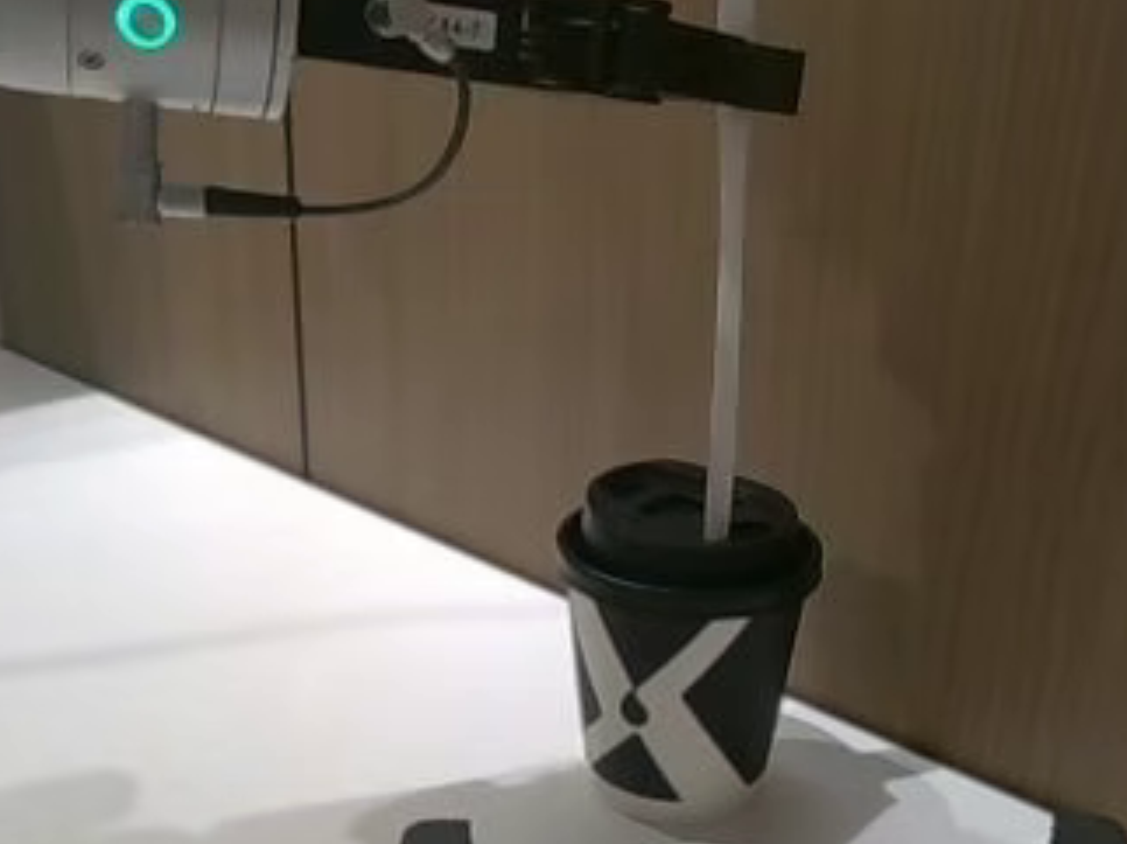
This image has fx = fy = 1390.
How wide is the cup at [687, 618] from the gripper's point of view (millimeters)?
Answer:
That'd be about 73 millimeters.
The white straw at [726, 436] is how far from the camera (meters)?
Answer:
I'd say 0.440 meters.
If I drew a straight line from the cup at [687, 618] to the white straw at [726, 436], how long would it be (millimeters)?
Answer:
approx 59 millimeters
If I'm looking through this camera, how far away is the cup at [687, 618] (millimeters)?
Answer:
The cup at [687, 618] sits about 433 millimeters away.
